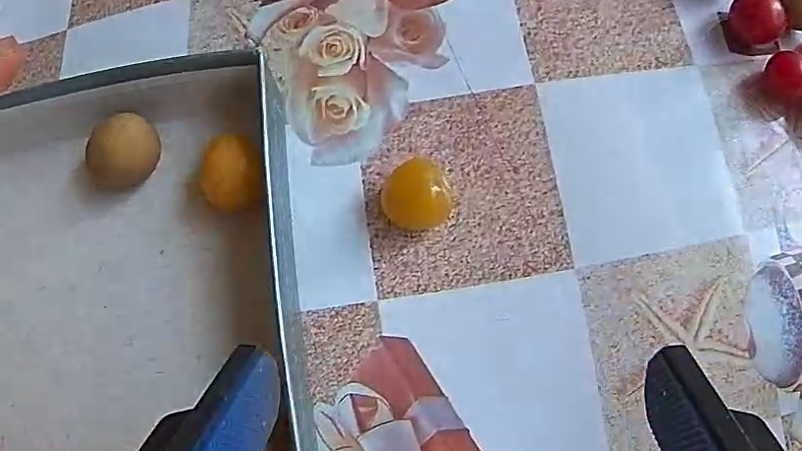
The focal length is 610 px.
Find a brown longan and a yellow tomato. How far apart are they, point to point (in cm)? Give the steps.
Brown longan: at (119, 149), depth ≈ 17.6 cm
Yellow tomato: at (416, 192), depth ≈ 18.2 cm
Gap across the image ≈ 9.9 cm
Depth gap = 18.2 - 17.6 = 0.6 cm
Straight-line distance = sqrt(gap across the image^2 + depth gap^2) = sqrt(9.9^2 + 0.6^2) = 9.9 cm
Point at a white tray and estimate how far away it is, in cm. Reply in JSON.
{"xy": [42, 308], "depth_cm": 17.9}
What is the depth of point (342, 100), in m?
0.21
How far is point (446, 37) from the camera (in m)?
0.22
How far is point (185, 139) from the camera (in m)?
0.20
